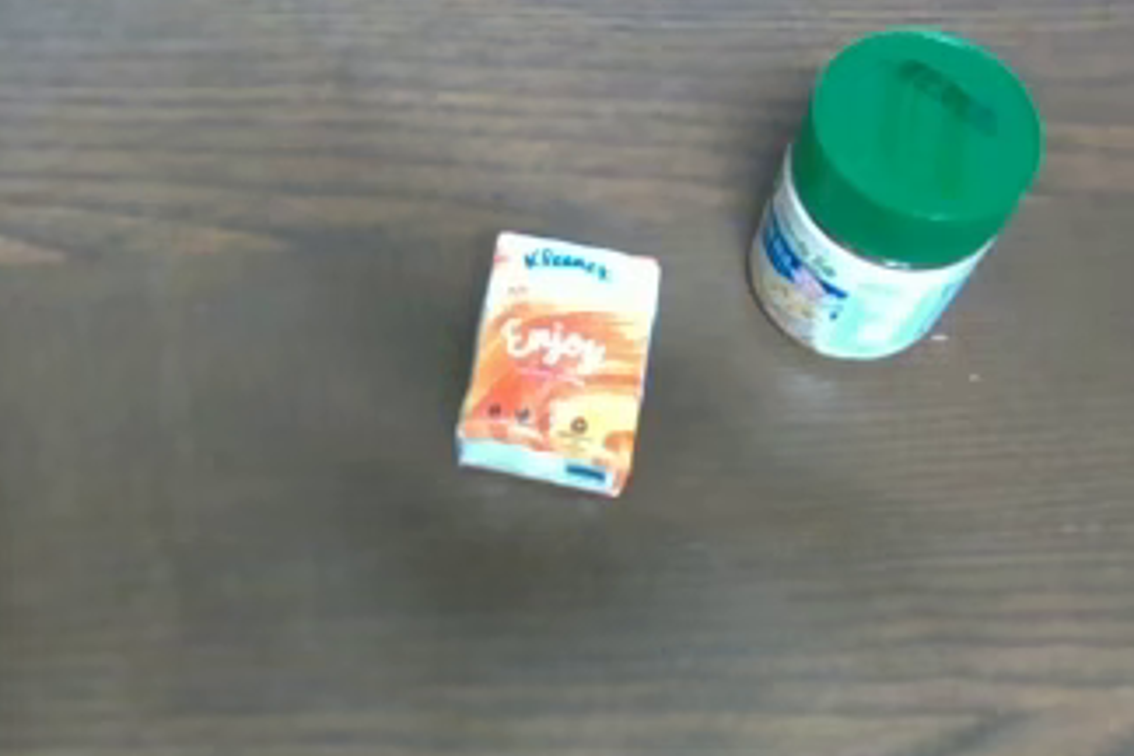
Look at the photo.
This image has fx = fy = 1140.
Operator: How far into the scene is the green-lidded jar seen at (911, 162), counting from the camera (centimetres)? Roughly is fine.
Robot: 31
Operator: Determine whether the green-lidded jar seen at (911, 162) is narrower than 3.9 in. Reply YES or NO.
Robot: YES.
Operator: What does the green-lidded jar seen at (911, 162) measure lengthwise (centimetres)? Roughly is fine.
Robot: 10
